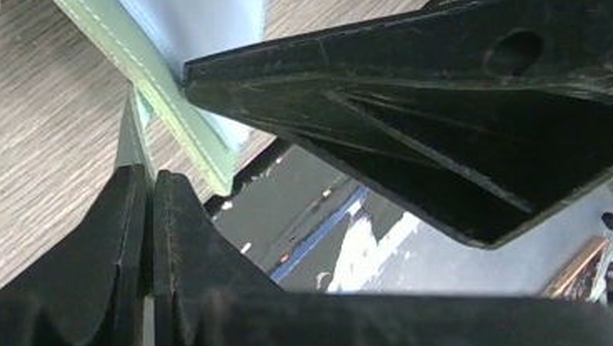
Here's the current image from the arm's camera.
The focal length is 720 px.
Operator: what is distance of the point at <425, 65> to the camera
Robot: 13.3cm
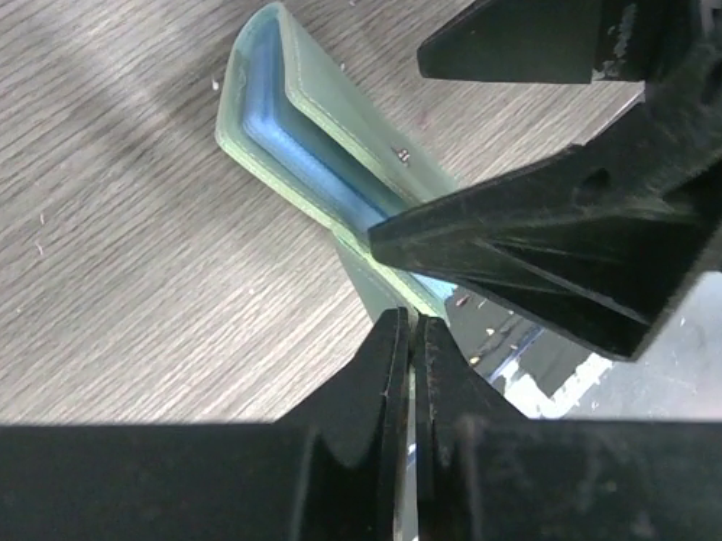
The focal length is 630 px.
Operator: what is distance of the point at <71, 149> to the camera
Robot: 20.3cm
